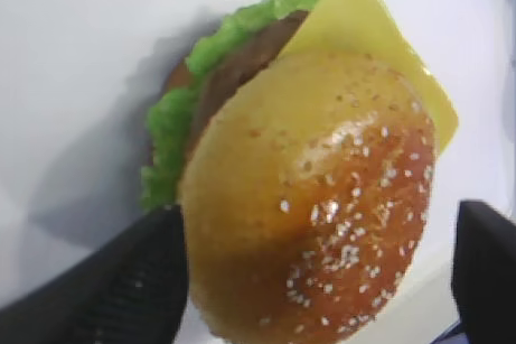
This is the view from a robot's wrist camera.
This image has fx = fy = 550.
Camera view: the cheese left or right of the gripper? right
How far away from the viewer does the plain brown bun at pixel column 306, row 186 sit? 5.2 inches
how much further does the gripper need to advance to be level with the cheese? 2.6 inches
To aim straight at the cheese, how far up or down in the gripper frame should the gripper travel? up 1.7 inches
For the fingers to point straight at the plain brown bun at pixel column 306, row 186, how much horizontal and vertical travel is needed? left 0.1 inches, then up 0.4 inches
